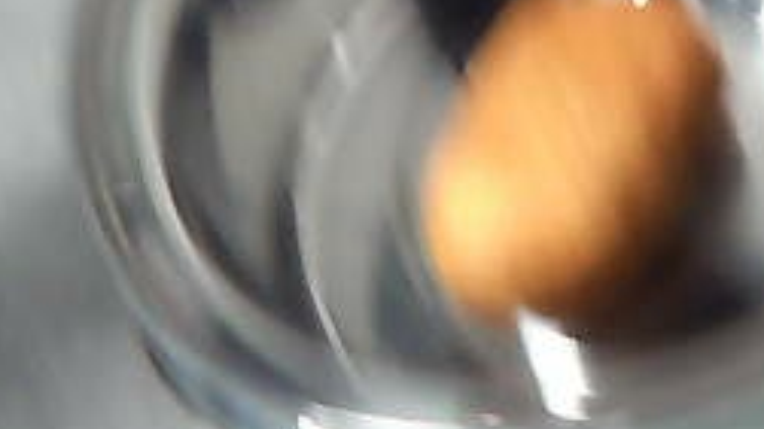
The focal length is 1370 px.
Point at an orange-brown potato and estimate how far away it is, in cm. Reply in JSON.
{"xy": [585, 132], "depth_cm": 31.8}
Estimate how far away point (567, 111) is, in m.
0.320
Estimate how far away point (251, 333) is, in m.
0.297
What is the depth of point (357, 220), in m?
0.400
